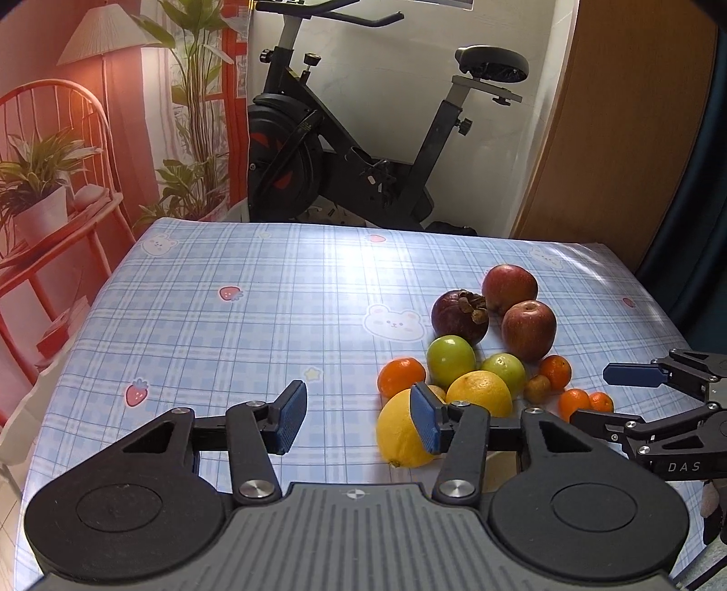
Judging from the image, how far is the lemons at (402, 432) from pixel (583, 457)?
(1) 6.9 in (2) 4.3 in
(1) 6.9 in
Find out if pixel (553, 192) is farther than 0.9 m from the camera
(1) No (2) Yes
(1) No
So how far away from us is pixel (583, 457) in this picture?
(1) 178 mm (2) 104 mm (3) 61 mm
(3) 61 mm
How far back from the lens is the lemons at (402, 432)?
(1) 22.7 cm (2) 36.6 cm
(1) 22.7 cm
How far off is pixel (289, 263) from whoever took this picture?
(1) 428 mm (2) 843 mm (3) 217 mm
(1) 428 mm
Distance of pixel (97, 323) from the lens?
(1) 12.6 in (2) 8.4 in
(1) 12.6 in
